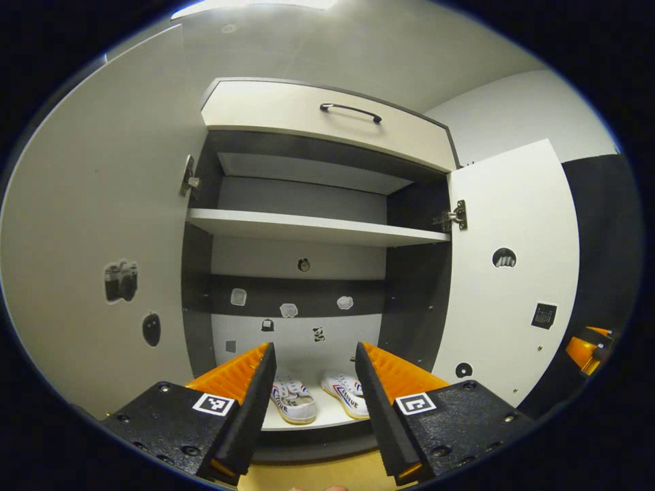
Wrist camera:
**Question:** Determine whether the dark handle at pixel x=351, y=108 is positioned farther from the camera than the spot at pixel x=317, y=338.
**Answer:** No.

**Question:** distance from the dark handle at pixel x=351, y=108 to the shoe cabinet at pixel x=316, y=228 in centimeters? Number only.
**Answer:** 24.6

**Question:** Figure out whether the spot at pixel x=261, y=89 or the spot at pixel x=332, y=164 is nearer the camera.
**Answer:** spot at pixel x=261, y=89

**Question:** Estimate how far the spot at pixel x=242, y=348 lies from the spot at pixel x=466, y=216 in the physical scene. Give it in centimeters. Number only.
**Answer:** 62.1

**Question:** Check the photo: how much farther is the spot at pixel x=466, y=216 than the spot at pixel x=273, y=134 in centimeters? Number only.
**Answer:** 5.2

**Question:** Tell me the distance between the camera and the shoe cabinet at pixel x=316, y=228. Give it in centimeters. Number only.
**Answer:** 33.2

**Question:** depth of the spot at pixel x=242, y=348
Give it in centimeters. Number only.
**Answer:** 48.3

**Question:** How far is the spot at pixel x=317, y=338 to the spot at pixel x=261, y=89 in centimeters? Number only.
**Answer:** 66.0

